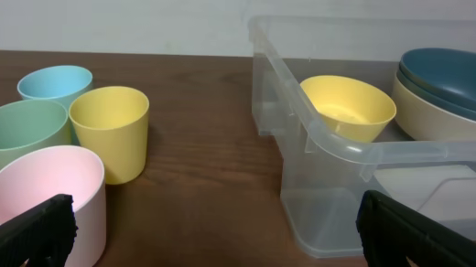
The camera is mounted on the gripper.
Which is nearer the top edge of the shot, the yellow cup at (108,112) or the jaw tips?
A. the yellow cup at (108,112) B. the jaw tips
A.
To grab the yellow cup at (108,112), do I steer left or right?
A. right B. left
B.
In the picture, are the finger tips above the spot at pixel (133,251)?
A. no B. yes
B.
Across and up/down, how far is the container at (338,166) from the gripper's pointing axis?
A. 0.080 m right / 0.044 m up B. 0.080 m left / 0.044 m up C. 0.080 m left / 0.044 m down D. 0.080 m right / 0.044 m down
D.
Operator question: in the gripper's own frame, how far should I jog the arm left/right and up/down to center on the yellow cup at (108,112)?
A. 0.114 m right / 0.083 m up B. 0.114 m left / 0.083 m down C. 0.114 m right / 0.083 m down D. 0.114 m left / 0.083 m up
B.
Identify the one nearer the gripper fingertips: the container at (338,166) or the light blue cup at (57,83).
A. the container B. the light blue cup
A.
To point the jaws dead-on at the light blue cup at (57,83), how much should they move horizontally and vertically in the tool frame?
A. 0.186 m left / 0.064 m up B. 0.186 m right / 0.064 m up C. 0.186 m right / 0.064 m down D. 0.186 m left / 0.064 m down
D.
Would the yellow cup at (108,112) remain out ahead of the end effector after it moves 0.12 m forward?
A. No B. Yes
B.
